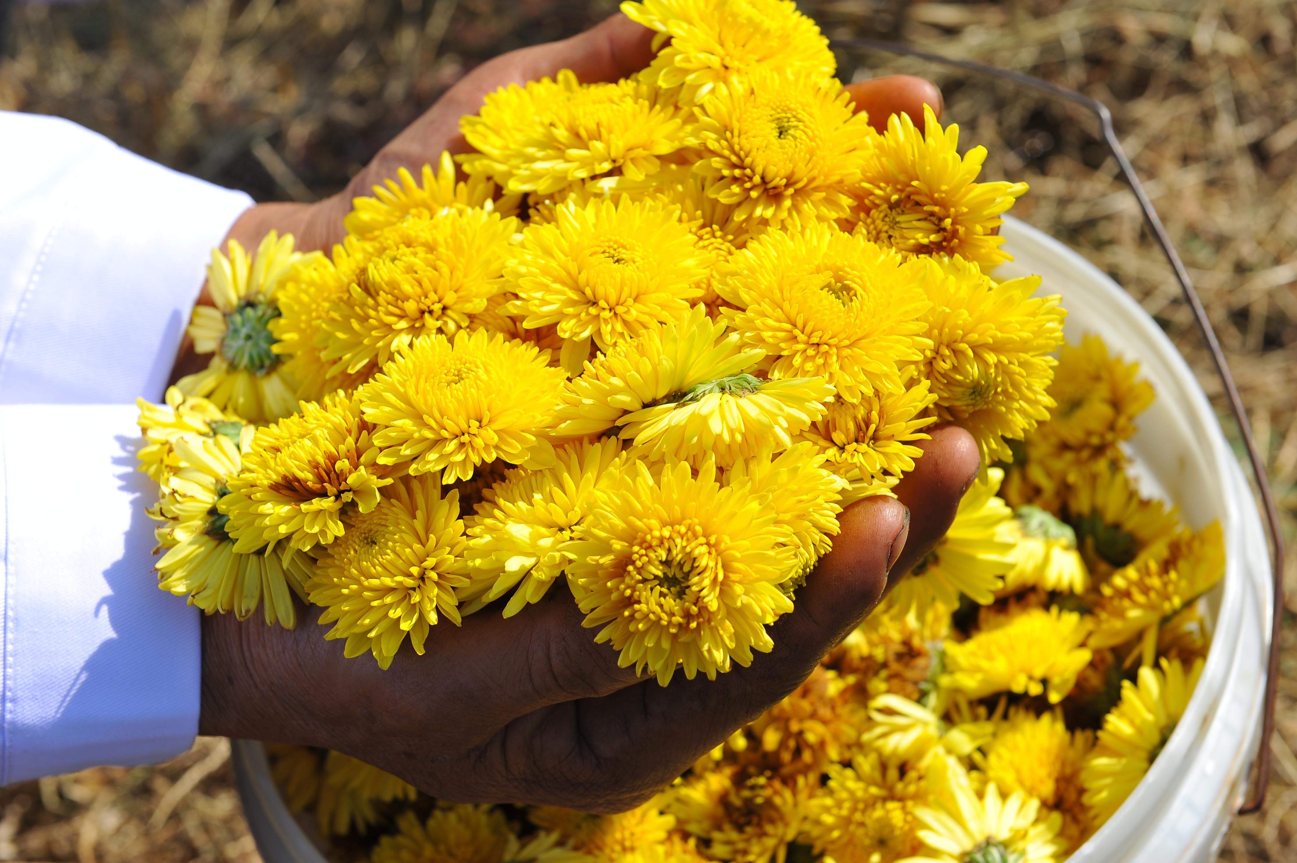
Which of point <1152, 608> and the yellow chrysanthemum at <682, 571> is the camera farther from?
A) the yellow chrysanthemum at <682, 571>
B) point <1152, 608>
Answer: B
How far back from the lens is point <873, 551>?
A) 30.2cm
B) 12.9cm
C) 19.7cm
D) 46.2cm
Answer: A
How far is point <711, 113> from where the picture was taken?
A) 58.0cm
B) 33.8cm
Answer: B
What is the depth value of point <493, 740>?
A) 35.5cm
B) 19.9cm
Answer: A
